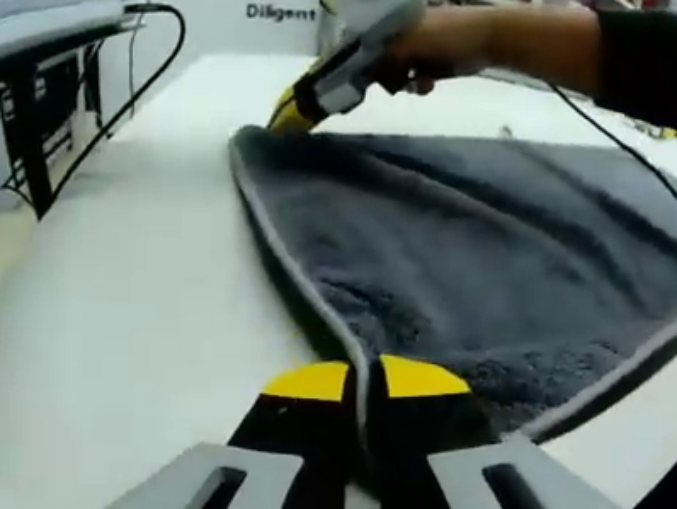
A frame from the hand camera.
Estimate depth: the spot at <70, 274>. Give it in meters. -> Roughly 0.155 m.
How much distance separates the camera from the white tabletop located at <133, 303>? Give it in meters. -> Roughly 0.150 m.
How far is the spot at <70, 274> from the white tabletop located at <133, 303>? Give it in meters. -> Roughly 0.048 m.
please estimate depth for the spot at <254, 26>
Give it in meters. -> Roughly 2.148 m.
